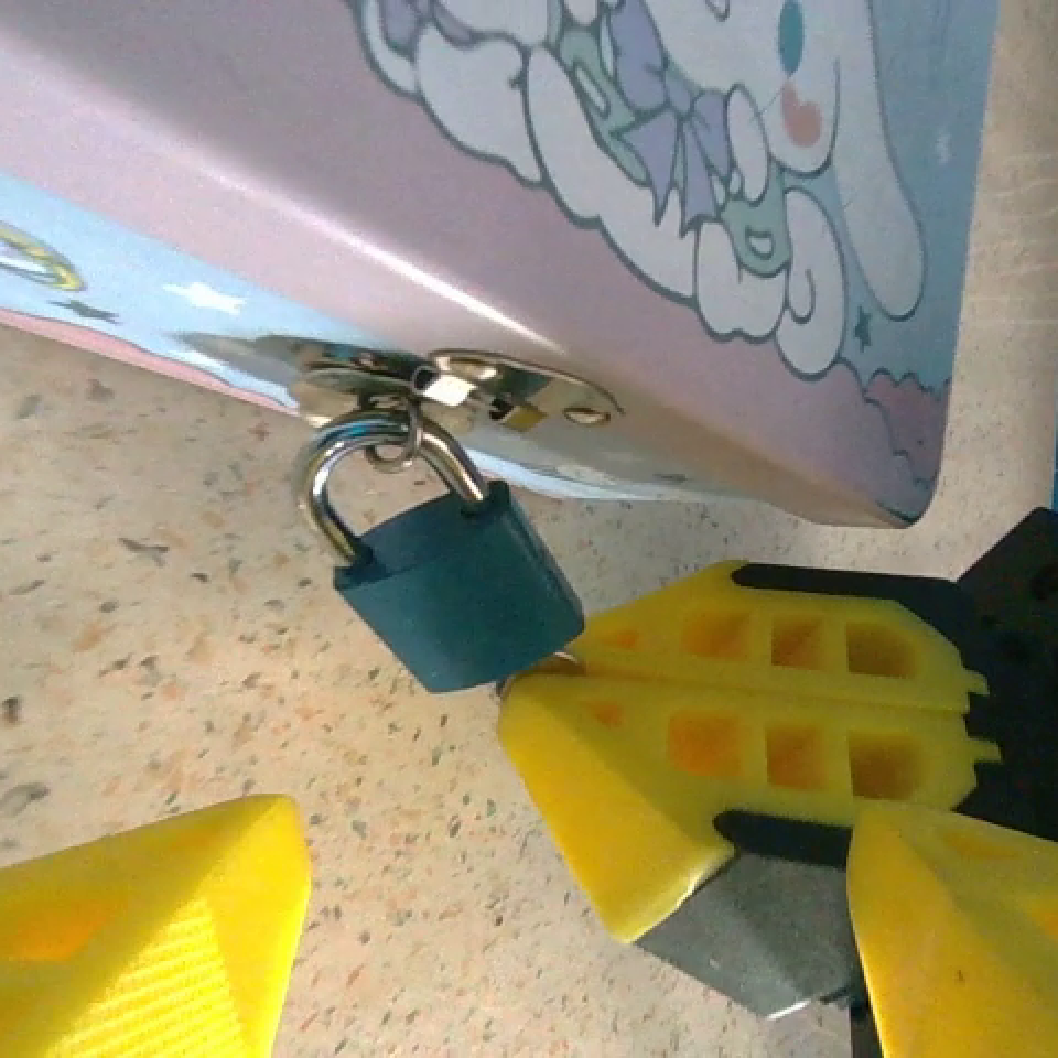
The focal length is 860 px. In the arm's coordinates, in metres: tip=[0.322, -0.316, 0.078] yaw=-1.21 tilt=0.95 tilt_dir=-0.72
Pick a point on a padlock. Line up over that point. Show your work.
Padlock: at (455, 583)
Spot straight below the gripper: (254, 722)
Gap right in the image ≈ 0.000 m
Gap up in the image ≈ 0.027 m
Image right, in the arm's axes = (cos(yaw), sin(yaw)) = (cos(-1.21), sin(-1.21)) = (0.353, -0.936)
Image up, in the arm's axes = (-sin(yaw), cos(yaw)) = (0.936, 0.353)
Move = gap right × image right + gap up × image up = 0.000 × (0.353, -0.936) + 0.027 × (0.936, 0.353) = (0.025, 0.010) m
New position = tip + move = (0.322, -0.316) + (0.025, 0.010) = (0.347, -0.306) m
Distance to move = √(0.025² + 0.010²) = 0.027 m
Lined up before the move (within 0.02 m)? 0.027 ≥ 0.02, so no
